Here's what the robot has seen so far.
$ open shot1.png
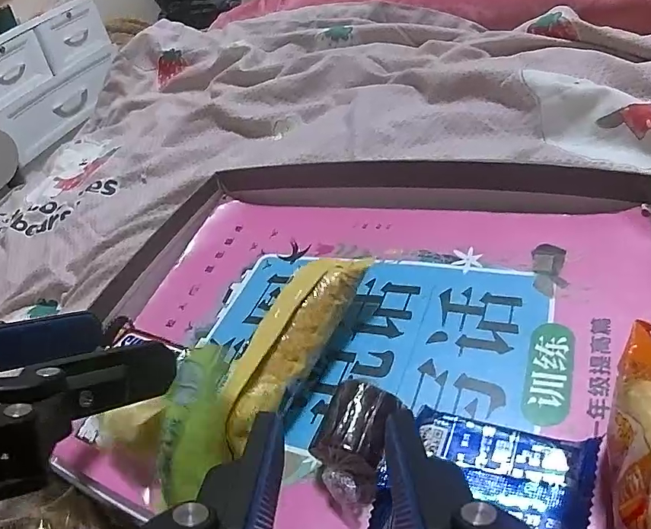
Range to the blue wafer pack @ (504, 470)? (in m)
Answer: 0.123 m.
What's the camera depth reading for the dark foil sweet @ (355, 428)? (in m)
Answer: Close to 0.151 m.
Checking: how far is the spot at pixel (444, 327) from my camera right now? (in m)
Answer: Estimated at 0.204 m.
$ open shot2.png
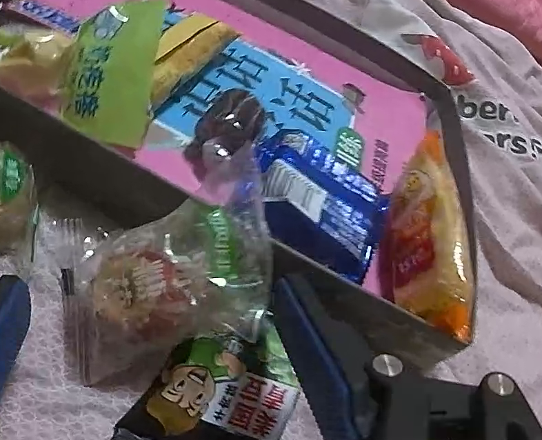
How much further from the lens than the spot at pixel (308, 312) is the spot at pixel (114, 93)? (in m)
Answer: Close to 0.064 m.
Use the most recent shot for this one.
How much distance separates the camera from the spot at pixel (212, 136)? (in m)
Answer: That's 0.185 m.
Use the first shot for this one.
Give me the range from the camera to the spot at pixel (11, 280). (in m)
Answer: I'd estimate 0.369 m.
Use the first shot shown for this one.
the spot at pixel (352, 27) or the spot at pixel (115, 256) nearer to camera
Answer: The spot at pixel (115, 256) is in front.
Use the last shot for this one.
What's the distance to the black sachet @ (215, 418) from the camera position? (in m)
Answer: Roughly 0.122 m.
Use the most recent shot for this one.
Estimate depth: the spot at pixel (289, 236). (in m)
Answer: Looks like 0.167 m.
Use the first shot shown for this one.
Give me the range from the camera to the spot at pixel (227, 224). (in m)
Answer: Roughly 0.319 m.
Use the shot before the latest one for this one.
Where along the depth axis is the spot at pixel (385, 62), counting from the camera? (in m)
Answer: 0.468 m.
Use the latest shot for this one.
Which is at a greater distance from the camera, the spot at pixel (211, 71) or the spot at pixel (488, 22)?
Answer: The spot at pixel (488, 22) is the farther one.
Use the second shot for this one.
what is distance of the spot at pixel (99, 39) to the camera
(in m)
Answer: Close to 0.173 m.
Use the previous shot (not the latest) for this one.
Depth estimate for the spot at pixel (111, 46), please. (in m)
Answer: I'd estimate 1.421 m.
